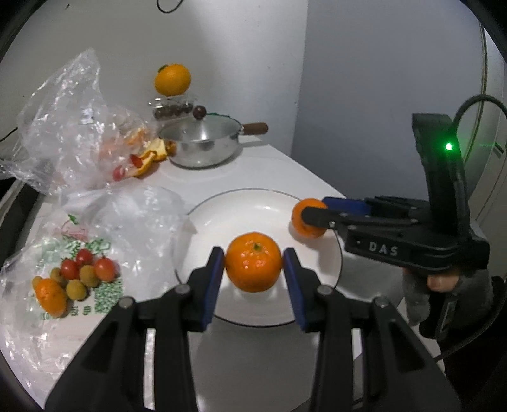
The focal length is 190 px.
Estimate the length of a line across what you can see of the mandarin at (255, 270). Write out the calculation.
Physical span ≈ 3.9 cm
Edges: (246, 233), (261, 291)
Span in the image = sqrt((261 - 246)^2 + (291 - 233)^2) = 60 px
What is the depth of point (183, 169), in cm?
35.8
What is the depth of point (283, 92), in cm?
69.3
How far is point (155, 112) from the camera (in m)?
0.428
